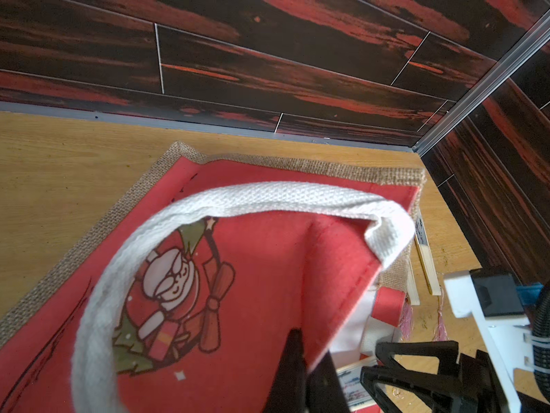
Checking pixel (106, 180) against pixel (534, 237), the one with less depth is pixel (106, 180).
From where the picture was taken, pixel (375, 155) is about 607 mm away.
The camera sees pixel (296, 34) at a depth of 367 mm.
Straight-line distance, pixel (534, 237) to pixel (399, 16): 534 mm.
Pixel (541, 73) lies at roughly 438 mm from the camera.
From the look of it, pixel (399, 16) is 366 mm from the camera.
